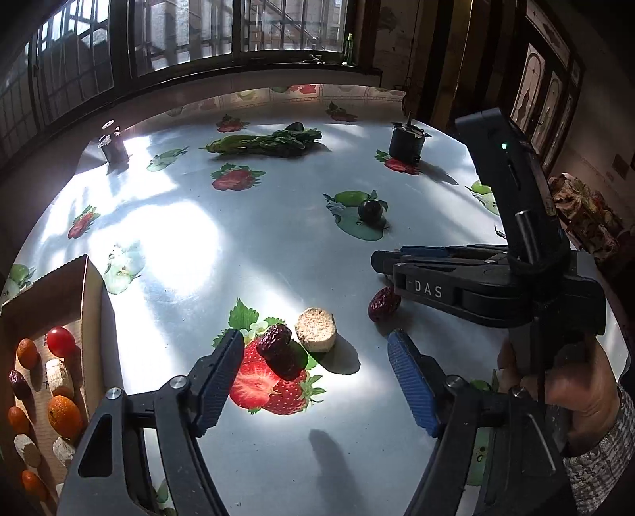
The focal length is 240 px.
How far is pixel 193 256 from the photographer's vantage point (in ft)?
0.70

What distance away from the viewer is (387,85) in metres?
1.08

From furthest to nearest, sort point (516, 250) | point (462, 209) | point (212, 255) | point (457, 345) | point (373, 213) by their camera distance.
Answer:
point (462, 209) > point (373, 213) > point (212, 255) > point (457, 345) > point (516, 250)

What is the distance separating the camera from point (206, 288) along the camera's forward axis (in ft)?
0.63

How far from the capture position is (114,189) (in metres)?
0.30

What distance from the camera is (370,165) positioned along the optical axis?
0.35 metres

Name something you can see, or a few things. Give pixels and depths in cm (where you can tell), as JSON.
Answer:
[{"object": "cardboard box", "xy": [85, 317]}, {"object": "beige hexagonal biscuit", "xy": [316, 329], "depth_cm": 15.6}, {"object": "cherry tomato", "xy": [60, 341]}, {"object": "dark jar", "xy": [115, 146]}, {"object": "wrinkled red date", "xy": [274, 340], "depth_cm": 15.2}, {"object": "black motor-like cylinder", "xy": [406, 144], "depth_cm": 35.4}]

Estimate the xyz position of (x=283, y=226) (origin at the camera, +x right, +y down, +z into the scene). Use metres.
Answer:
(-0.034, -0.042, 0.247)

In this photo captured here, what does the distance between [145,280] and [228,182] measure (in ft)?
0.56

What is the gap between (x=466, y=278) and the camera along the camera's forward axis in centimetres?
9.4

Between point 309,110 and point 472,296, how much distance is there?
0.58m

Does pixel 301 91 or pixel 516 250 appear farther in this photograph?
pixel 301 91

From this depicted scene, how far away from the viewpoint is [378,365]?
16.2cm

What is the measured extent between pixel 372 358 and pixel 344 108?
596mm

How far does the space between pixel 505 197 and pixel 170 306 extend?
0.24m

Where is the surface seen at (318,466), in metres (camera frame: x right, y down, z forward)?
(0.001, 0.124, 0.114)

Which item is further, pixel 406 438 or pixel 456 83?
pixel 456 83

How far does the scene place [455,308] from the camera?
10.0 centimetres
